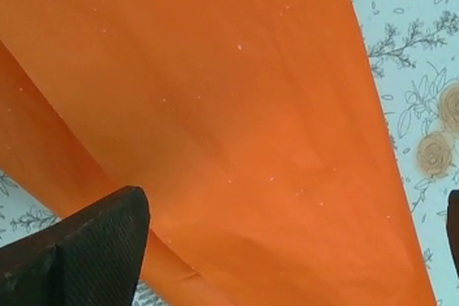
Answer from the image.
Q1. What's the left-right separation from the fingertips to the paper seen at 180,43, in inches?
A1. left: 2.2 in

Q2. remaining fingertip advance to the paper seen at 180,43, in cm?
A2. around 11.2 cm

